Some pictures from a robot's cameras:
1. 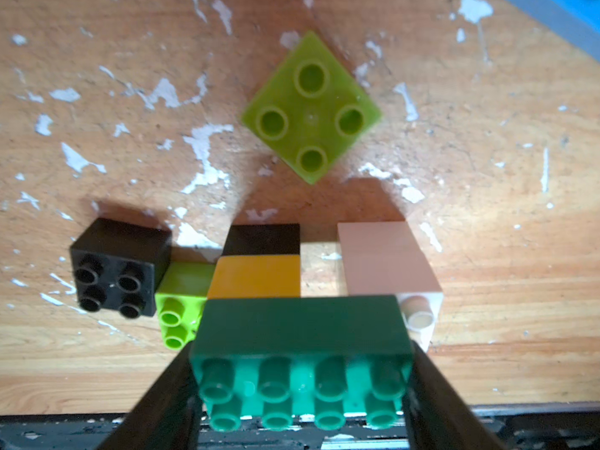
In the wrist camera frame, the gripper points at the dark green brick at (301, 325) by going up.
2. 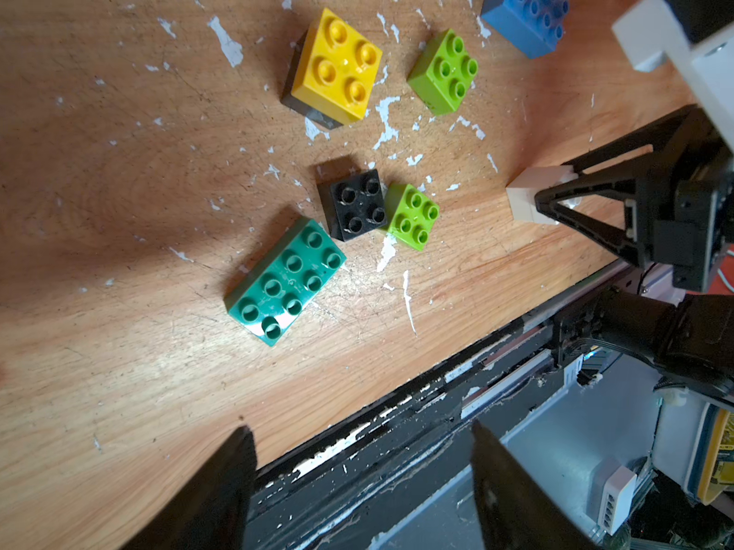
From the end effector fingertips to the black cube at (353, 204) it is 0.12 m.
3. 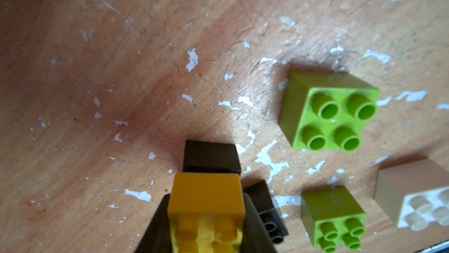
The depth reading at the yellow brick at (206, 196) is 0.08 m.
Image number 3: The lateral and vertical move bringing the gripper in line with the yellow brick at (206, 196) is 0.00 m right and 0.02 m up.
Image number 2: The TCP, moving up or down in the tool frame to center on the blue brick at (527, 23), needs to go 0.13 m up.
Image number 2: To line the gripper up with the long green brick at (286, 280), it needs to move 0.04 m left.
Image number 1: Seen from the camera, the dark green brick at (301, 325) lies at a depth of 0.08 m.
